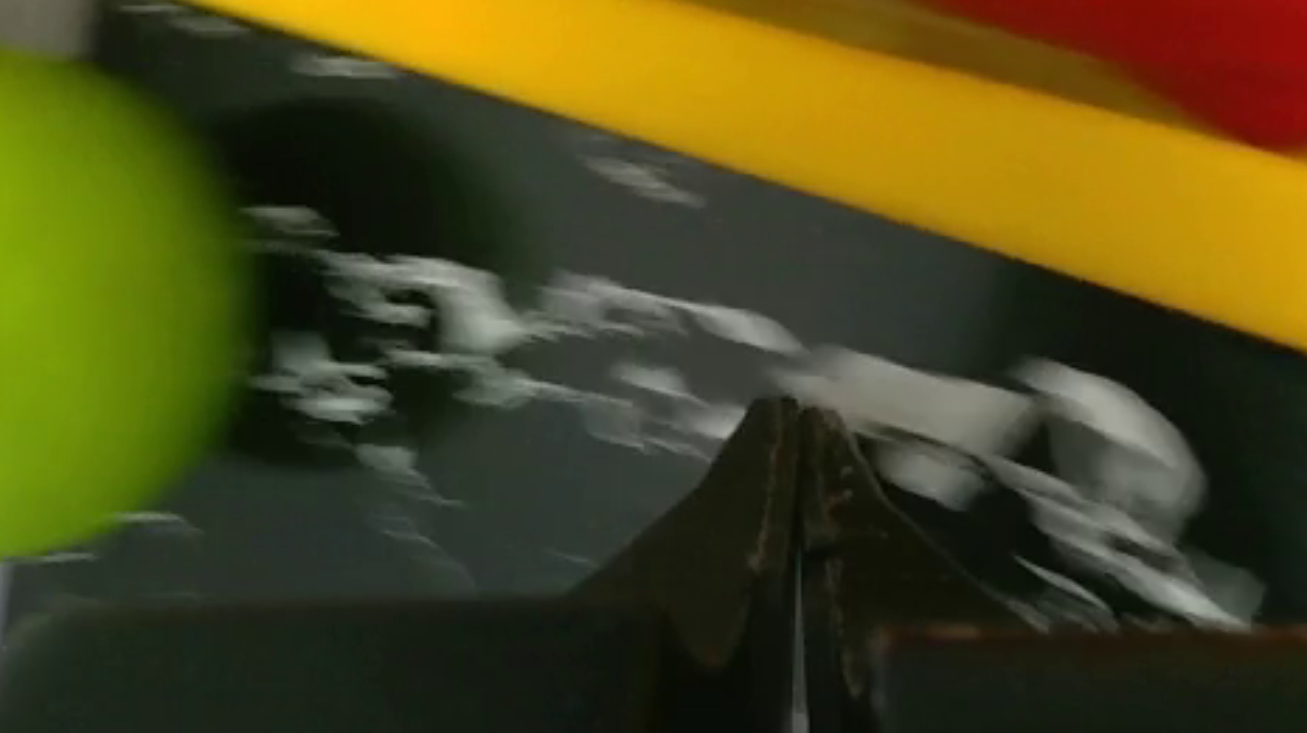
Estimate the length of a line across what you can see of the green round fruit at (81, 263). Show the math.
Actual size ≈ 6.8 cm
Opposite edges: (81, 68), (81, 537)
Apparent size = 537 - 68 = 469 px
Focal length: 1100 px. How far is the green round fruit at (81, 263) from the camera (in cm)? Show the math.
Depth = focal length × actual size / apparent size = 1100 × 6.8 / 469 = 15.9 cm
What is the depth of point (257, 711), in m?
0.033
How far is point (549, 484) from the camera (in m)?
0.170
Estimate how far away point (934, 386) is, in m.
0.146
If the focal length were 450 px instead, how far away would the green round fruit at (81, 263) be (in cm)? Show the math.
Depth = focal length × actual size / apparent size = 450 × 6.8 / 469 = 6.5 cm
